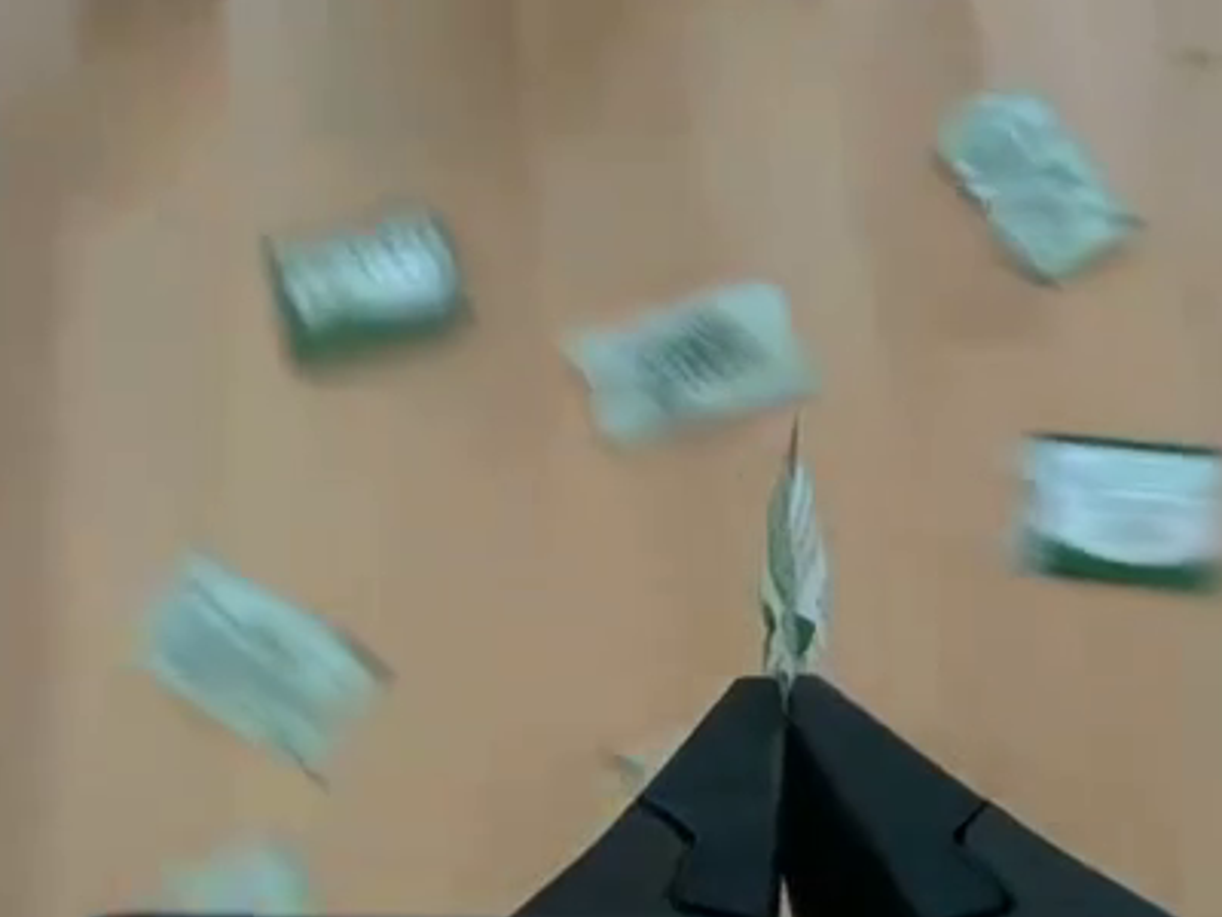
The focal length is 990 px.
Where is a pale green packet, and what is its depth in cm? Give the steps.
Location: (701, 362)
Opposite edges: (589, 400), (792, 332)
Span in the image = √((792 − 589)² + (400 − 332)²) = 214 px
True span ≈ 6.1 cm
Depth = focal length × true span ÷ span in the image = 990 × 6.1 ÷ 214 = 28.2 cm
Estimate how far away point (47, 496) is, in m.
0.28
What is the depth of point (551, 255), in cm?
29.1
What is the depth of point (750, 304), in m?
0.28
